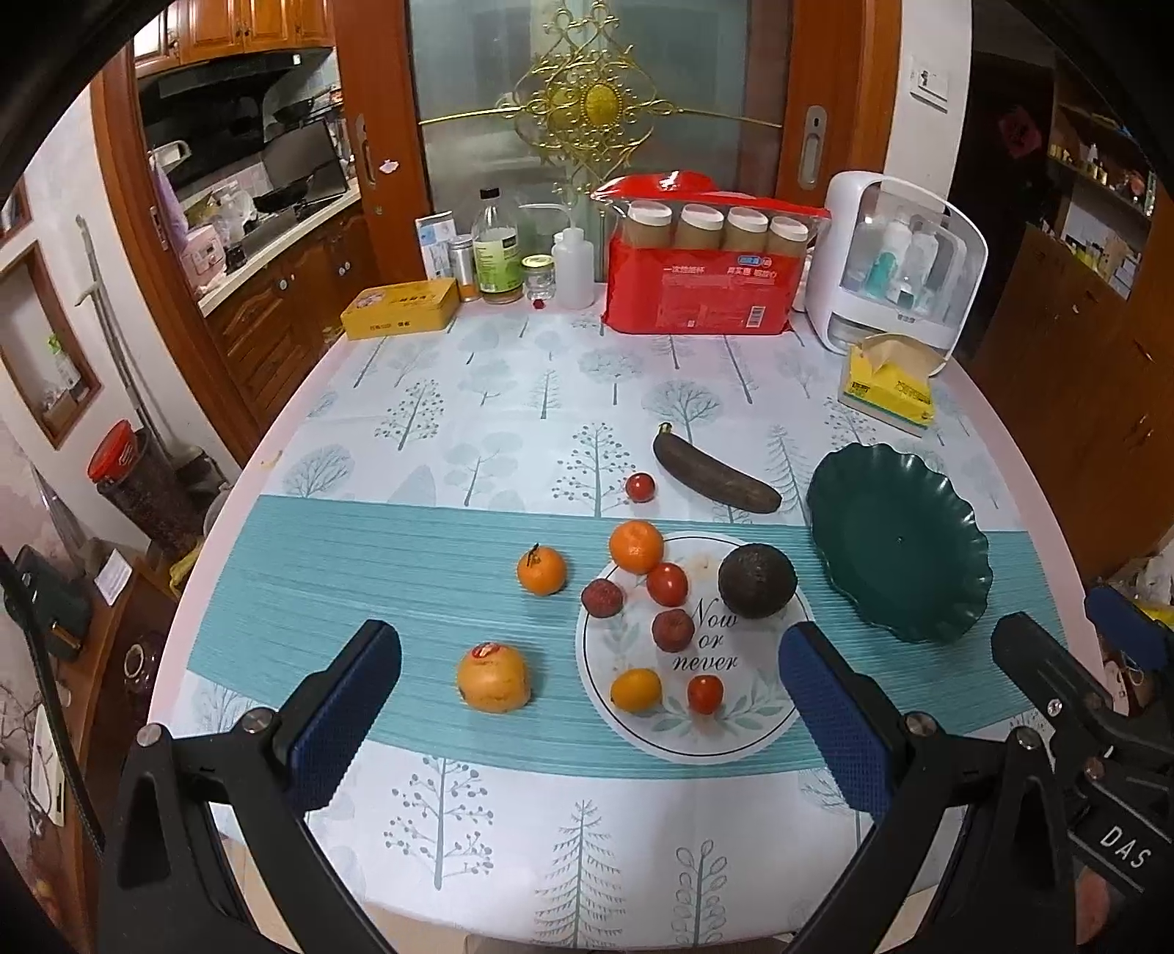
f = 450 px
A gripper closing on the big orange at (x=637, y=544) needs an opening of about 4.3 centimetres.
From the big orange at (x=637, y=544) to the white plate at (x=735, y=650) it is 11.6 centimetres.
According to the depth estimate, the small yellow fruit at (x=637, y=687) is 28.7 centimetres from the camera.
